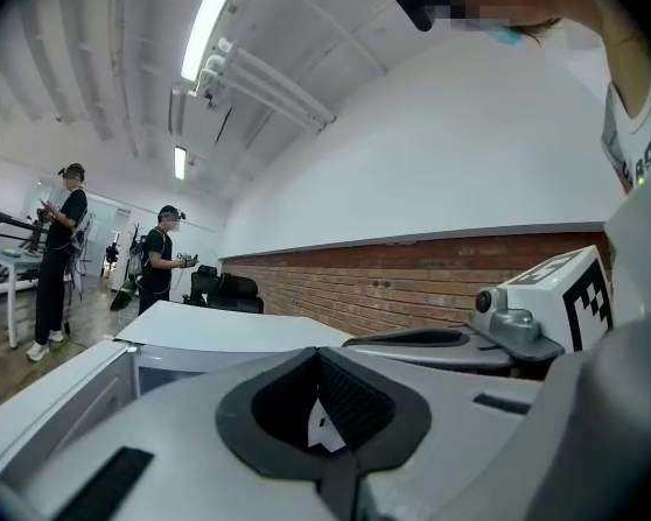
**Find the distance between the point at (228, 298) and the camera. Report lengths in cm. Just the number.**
132.5

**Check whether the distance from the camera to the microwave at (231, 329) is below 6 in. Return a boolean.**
False

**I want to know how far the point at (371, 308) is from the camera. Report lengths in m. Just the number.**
0.990

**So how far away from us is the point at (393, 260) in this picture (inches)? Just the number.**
37.8

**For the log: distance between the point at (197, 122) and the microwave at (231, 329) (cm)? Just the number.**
266.3

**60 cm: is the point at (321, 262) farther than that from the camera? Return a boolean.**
True

